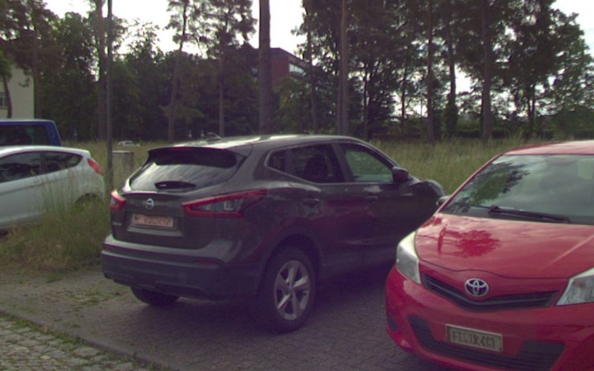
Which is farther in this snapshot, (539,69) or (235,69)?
(235,69)

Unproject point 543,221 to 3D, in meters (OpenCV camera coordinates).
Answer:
(1.54, 0.21, 4.31)

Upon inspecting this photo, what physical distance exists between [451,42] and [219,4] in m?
24.8

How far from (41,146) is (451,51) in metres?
50.0

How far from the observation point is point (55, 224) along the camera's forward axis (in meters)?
8.77

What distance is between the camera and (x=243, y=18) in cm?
6980

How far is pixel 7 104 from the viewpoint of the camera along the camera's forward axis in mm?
73056

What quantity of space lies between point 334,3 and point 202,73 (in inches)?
1085

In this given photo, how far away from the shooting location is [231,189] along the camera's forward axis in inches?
204

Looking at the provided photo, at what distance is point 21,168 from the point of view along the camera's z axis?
1135 cm

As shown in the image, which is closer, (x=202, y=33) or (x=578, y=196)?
(x=578, y=196)

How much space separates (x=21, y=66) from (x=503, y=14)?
5092cm

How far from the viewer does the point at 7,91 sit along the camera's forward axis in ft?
239

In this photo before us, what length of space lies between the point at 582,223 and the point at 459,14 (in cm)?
5294

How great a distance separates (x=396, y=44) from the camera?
65647mm

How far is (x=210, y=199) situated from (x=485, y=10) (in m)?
48.0

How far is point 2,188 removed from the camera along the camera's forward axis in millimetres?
10129

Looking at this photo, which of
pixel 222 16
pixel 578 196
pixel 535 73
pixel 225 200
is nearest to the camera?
pixel 225 200

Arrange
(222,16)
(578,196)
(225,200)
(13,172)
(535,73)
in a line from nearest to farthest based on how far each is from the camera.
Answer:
(225,200) < (578,196) < (13,172) < (535,73) < (222,16)

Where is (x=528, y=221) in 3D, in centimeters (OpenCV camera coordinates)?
(147, 21, 436)

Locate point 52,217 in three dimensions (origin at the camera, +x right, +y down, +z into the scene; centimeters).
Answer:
(-323, 40, 881)

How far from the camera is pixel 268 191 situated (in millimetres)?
5279

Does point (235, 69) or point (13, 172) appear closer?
point (13, 172)
